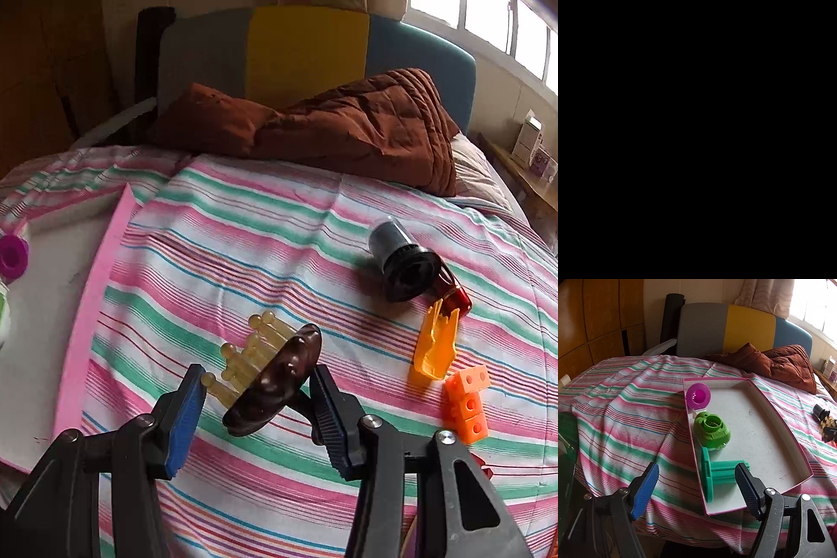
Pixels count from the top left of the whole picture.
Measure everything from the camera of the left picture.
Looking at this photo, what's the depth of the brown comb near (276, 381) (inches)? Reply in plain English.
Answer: The distance between the lens and the brown comb near (276, 381) is 3.6 inches.
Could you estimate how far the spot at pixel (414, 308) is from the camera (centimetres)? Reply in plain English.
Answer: The spot at pixel (414, 308) lies at roughly 21.9 centimetres from the camera.
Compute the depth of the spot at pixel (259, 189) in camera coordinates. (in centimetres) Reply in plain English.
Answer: The spot at pixel (259, 189) sits 30.4 centimetres from the camera.
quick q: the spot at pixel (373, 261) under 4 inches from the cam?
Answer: No.
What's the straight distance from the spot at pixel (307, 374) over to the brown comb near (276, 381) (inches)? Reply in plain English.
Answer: The distance separating the spot at pixel (307, 374) and the brown comb near (276, 381) is roughly 0.6 inches.
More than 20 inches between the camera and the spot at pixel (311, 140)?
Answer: No.
